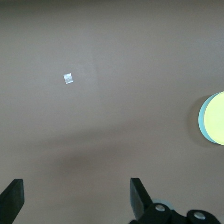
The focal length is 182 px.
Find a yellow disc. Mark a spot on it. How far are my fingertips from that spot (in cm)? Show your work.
Where the fingertips would meet: pixel (76, 182), depth ≈ 16.4 cm
Yellow disc: pixel (222, 117), depth ≈ 60.0 cm
Ahead = object depth - fingertip depth = 60.0 - 16.4 = 43.6 cm
Right of the fingertips ≈ 45.8 cm
Down from the fingertips ≈ -5.1 cm
Total distance = √(ahead² + right² + down²) = √(43.6² + 45.8² + (-5.1)²) = 63.4 cm
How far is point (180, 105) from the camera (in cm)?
60.8
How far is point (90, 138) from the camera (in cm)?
60.4
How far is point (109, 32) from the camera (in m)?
0.574
